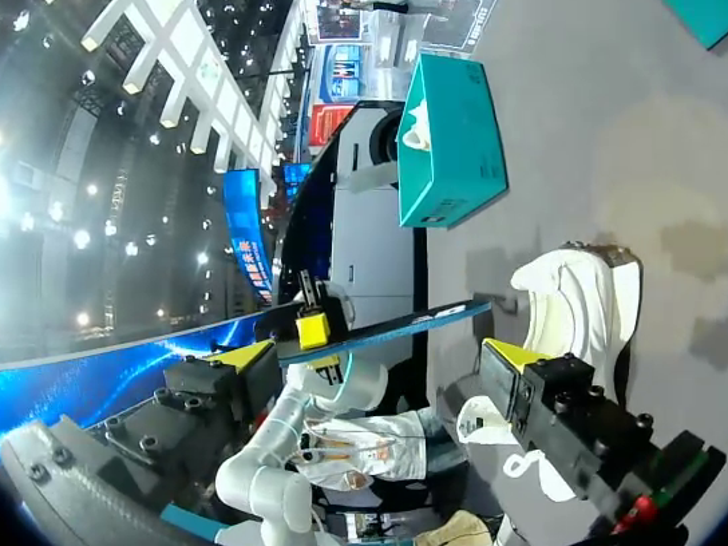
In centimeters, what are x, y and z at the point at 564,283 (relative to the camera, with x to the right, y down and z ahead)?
(16.1, 1.2, 18.9)

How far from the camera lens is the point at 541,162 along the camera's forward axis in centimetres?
32.4

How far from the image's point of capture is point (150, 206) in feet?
15.14

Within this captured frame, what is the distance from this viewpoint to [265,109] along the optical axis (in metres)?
7.01

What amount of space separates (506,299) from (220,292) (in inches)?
308.85

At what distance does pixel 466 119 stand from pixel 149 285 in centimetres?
645.6

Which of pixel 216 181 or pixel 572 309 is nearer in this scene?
pixel 572 309

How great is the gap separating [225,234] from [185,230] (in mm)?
1433

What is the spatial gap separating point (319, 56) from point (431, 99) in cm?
869.4

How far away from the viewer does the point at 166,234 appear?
5.20 metres

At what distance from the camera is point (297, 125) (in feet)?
23.64

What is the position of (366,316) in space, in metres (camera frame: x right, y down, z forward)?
(0.017, 0.412, 2.678)

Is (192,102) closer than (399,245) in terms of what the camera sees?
No

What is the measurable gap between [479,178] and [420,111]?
0.921 ft

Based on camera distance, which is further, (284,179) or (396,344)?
(284,179)

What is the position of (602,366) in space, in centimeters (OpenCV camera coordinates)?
(22.3, 9.7, 18.8)

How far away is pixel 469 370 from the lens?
621 millimetres

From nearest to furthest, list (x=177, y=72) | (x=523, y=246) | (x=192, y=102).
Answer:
1. (x=523, y=246)
2. (x=177, y=72)
3. (x=192, y=102)

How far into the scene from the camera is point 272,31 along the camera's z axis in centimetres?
635.2

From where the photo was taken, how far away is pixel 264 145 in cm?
721.7

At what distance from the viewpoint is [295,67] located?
6.98 metres

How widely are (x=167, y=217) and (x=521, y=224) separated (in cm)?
675.1

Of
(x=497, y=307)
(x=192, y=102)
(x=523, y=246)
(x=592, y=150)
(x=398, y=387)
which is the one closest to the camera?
(x=592, y=150)
